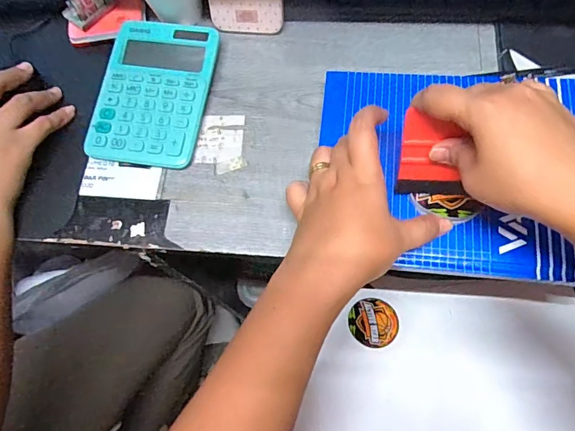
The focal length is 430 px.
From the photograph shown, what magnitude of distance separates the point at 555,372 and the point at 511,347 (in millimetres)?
46

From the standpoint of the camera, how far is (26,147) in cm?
38.3

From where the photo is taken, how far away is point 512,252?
0.32 meters

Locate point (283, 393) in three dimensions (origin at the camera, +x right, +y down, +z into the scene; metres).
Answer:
(-0.002, 0.108, 0.262)

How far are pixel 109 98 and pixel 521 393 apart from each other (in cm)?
51.2

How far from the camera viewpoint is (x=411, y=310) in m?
0.51

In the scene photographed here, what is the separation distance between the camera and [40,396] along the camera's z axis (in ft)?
1.77

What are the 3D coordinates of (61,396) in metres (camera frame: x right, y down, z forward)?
(-0.292, 0.233, 0.565)

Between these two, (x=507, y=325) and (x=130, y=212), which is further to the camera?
(x=507, y=325)

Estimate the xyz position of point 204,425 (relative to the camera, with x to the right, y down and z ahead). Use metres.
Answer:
(-0.049, 0.125, 0.258)

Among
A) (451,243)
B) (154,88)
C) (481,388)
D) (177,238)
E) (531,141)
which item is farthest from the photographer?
(481,388)

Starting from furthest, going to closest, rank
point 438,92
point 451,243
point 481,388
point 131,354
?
point 131,354 → point 481,388 → point 451,243 → point 438,92

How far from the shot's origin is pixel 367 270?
0.870 ft

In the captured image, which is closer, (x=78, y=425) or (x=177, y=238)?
(x=177, y=238)

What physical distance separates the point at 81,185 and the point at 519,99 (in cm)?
36.1

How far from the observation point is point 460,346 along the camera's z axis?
479 mm

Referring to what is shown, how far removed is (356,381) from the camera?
48.2 cm

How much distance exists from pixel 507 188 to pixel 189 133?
0.890 feet

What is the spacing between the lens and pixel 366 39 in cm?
43.4

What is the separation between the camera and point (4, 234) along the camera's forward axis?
0.37m

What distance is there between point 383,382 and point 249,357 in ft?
0.90

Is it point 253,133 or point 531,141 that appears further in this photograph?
point 253,133

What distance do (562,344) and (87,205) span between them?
49.8 cm
